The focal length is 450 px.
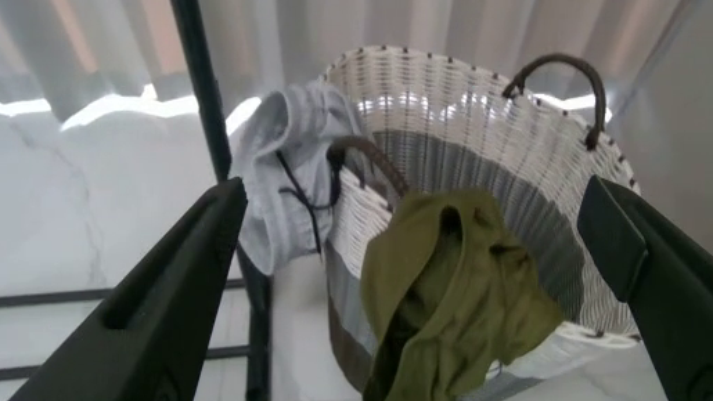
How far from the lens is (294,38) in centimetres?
114.0

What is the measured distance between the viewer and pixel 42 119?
1.234m

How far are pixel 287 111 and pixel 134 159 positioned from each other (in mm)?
854

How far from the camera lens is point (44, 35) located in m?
1.118

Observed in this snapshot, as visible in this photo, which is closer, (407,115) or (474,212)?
(474,212)

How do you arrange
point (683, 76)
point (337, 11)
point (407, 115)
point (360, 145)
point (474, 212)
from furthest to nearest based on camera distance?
point (337, 11) > point (683, 76) > point (407, 115) > point (360, 145) > point (474, 212)

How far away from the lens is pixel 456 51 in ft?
3.830

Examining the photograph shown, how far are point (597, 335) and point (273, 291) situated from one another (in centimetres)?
64.3

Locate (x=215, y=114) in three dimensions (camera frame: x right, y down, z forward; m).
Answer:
(-0.157, -0.097, 0.514)

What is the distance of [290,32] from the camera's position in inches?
44.11

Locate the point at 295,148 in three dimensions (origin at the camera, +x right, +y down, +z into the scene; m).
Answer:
(-0.059, -0.051, 0.450)

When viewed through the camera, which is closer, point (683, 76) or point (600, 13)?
point (683, 76)

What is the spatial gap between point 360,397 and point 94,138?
94.1 cm

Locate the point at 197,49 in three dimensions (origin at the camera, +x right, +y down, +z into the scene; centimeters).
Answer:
(-15.7, -15.1, 45.7)

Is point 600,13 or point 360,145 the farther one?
point 600,13

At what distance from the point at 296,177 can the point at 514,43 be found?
905 mm

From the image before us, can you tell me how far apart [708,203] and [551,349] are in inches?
28.42

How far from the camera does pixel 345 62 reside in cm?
66.6

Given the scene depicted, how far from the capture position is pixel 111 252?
95.2cm

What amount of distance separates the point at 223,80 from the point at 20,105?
1.894 ft

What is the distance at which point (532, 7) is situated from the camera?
3.560 ft

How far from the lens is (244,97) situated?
4.172 ft

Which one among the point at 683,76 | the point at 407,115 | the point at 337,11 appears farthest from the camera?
the point at 337,11
